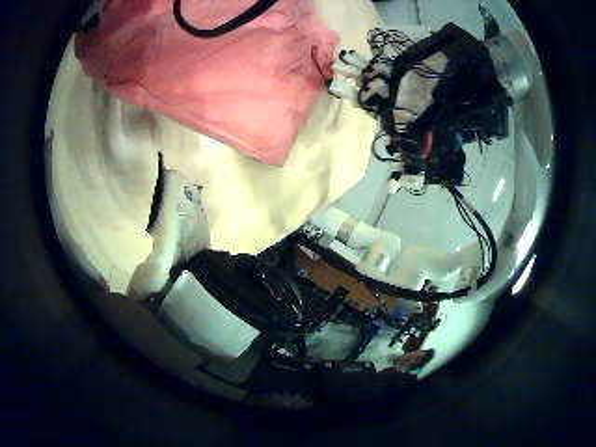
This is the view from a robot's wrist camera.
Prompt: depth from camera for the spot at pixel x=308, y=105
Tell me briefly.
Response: In this image, the depth of the spot at pixel x=308, y=105 is roughly 221 mm.

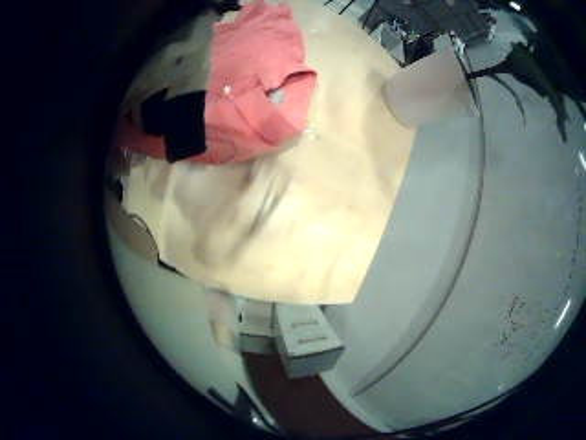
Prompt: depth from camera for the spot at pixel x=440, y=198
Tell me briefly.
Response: In this image, the depth of the spot at pixel x=440, y=198 is roughly 676 mm.

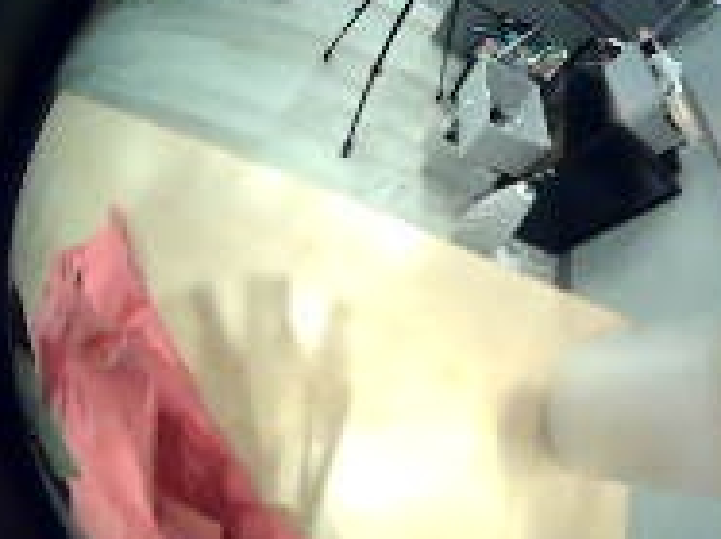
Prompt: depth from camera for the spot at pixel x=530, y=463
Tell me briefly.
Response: In this image, the depth of the spot at pixel x=530, y=463 is roughly 226 mm.

